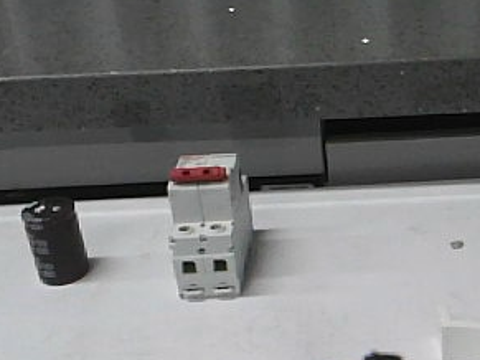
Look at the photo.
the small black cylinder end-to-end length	2 in
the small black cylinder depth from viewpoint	19 in
